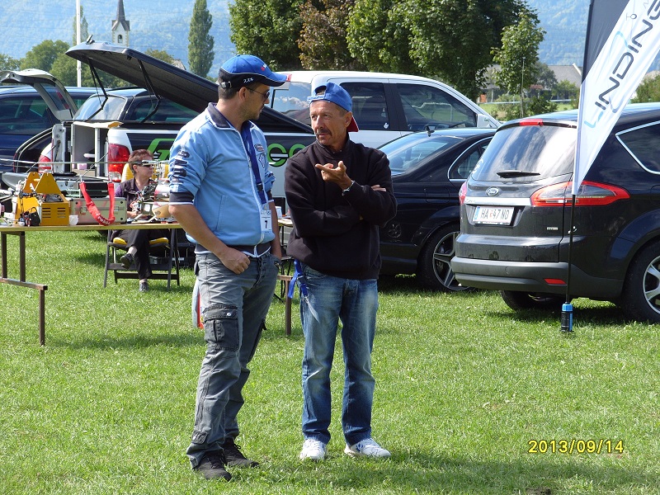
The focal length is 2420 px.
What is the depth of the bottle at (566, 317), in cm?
1735.0
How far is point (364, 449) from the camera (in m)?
11.20
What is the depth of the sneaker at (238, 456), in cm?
1090.0
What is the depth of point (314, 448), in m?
11.12
